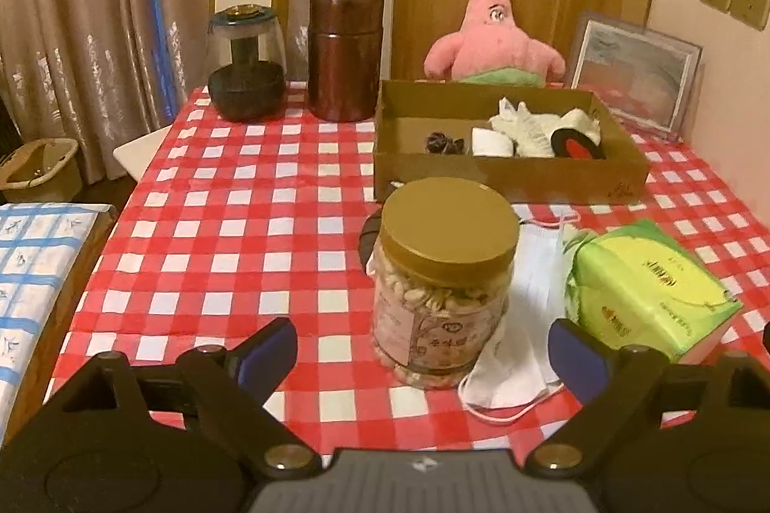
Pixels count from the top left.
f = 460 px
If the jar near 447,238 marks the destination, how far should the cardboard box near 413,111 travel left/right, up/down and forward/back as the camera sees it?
3.1 centimetres right, then 16.9 centimetres down, then 39.3 centimetres back
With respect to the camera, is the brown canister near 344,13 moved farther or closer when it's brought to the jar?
closer
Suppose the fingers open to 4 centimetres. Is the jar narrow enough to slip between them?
nope
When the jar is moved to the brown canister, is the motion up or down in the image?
up
